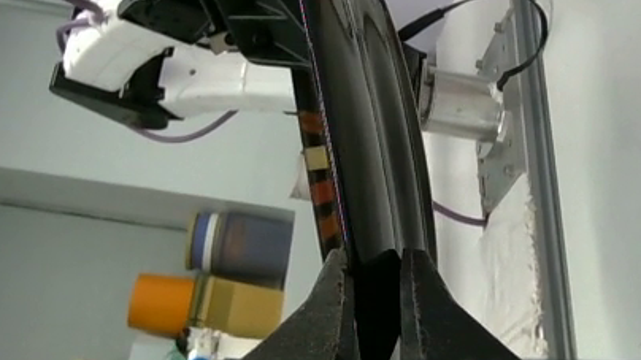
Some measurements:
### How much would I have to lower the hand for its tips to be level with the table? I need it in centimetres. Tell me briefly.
The tips are 18.4 cm up.

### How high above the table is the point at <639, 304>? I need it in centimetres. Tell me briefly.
It's 0.0 cm up.

